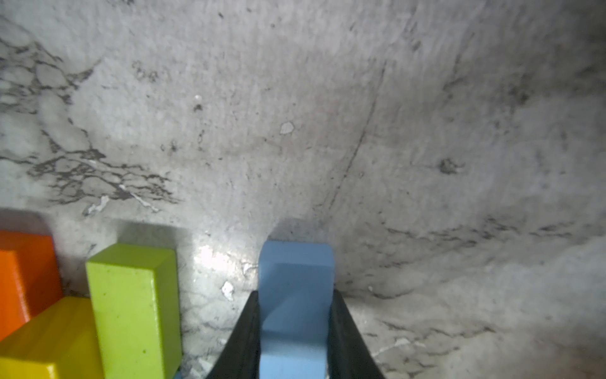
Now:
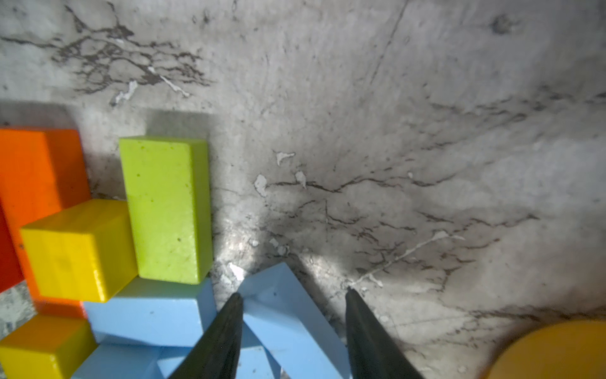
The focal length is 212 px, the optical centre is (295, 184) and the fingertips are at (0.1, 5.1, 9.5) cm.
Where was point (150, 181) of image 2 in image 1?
[116, 300]
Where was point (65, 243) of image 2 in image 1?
[27, 371]
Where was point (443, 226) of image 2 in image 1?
[405, 334]
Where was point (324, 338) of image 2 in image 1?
out of view
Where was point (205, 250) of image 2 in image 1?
[172, 353]
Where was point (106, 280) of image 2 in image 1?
out of view
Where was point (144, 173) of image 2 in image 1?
[110, 292]
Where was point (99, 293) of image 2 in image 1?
out of view
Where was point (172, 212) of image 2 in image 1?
[137, 328]
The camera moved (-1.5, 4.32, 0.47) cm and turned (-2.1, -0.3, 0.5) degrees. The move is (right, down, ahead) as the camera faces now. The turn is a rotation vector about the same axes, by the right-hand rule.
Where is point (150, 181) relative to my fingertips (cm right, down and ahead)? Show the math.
Match in image 1: (116, 300)
Lens distortion: small
Corrected for the turn = (116, 300) rotated by (2.1, 0.3, -0.5) degrees = (122, 291)
Parallax in y = 291 - 181 = 110 px
Pixels from centre = 291 - 184 = 107 px
Depth = (focal length · move down - pixels from centre · move ahead) / parallax = (212 · 4.32 - 107 · 0.47) / 110 = (915.84 - 50.29) / 110 = 865.55 / 110 = 7.9 cm
Right of the camera = (x - centre x) · depth / focal length = (150 - 295) · 7.9 / 212 = -5.4 cm
Down from the camera = (y - centre y) · depth / focal length = (181 - 184) · 7.9 / 212 = -0.1 cm
Offset = (right, down, depth) - fingertips = (-5.4, -0.1, 7.9) - (0.1, 5.1, 9.5) = (-5.5, -5.2, -1.6) cm
Between the fingers? no
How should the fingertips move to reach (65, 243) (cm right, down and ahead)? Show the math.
Match in image 1: (27, 371)
Lens distortion: small
Corrected for the turn = (27, 371) rotated by (2.1, 0.3, -0.5) degrees = (40, 359)
Parallax in y = 359 - 243 = 116 px
Pixels from centre = 359 - 184 = 175 px
Depth = (focal length · move down - pixels from centre · move ahead) / parallax = (212 · 4.32 - 175 · 0.47) / 116 = (915.84 - 82.25) / 116 = 833.59 / 116 = 7.2 cm
Right of the camera = (x - centre x) · depth / focal length = (65 - 295) · 7.2 / 212 = -7.8 cm
Down from the camera = (y - centre y) · depth / focal length = (243 - 184) · 7.2 / 212 = 2.0 cm
Offset = (right, down, depth) - fingertips = (-7.8, 2.0, 7.2) - (0.1, 5.1, 9.5) = (-7.9, -3.1, -2.3) cm
Between the fingers? no
